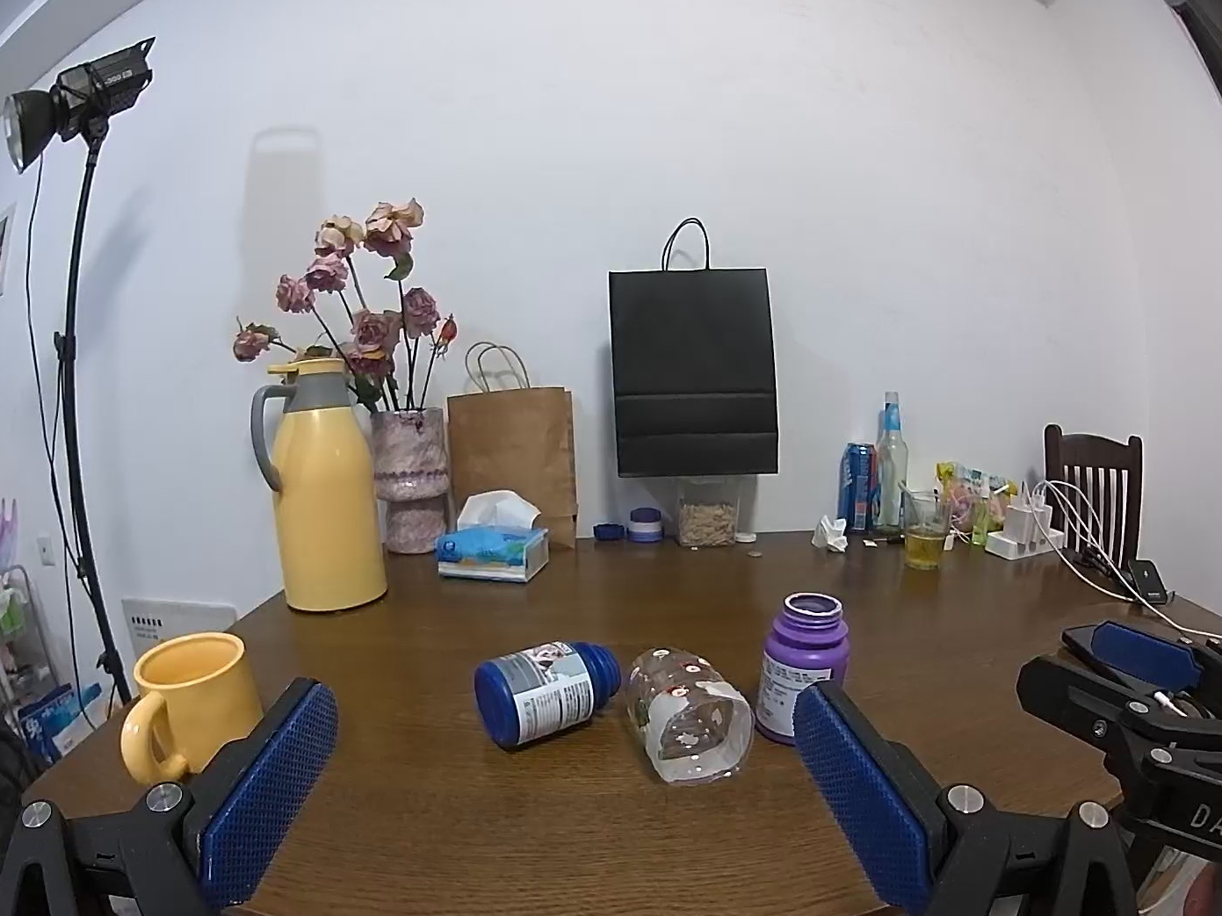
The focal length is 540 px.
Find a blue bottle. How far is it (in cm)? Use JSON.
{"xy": [548, 692], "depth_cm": 34.8}
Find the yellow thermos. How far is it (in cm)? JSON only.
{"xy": [327, 494], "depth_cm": 59.5}
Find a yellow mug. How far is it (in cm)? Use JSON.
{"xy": [191, 705], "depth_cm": 28.7}
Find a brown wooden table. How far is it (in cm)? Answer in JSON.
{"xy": [568, 828], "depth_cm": 27.8}
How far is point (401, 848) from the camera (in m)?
0.258
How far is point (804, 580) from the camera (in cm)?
67.6
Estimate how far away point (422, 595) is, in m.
0.681
